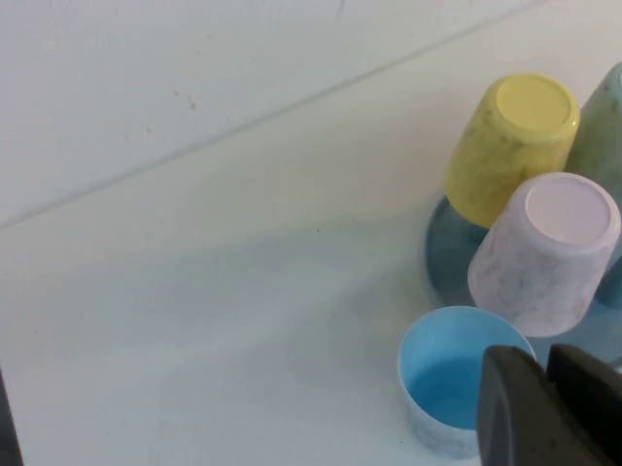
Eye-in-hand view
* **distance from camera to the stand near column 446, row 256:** 48.3 centimeters.
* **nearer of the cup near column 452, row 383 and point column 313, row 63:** The cup near column 452, row 383.
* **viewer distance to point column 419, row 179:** 53.3 centimeters.
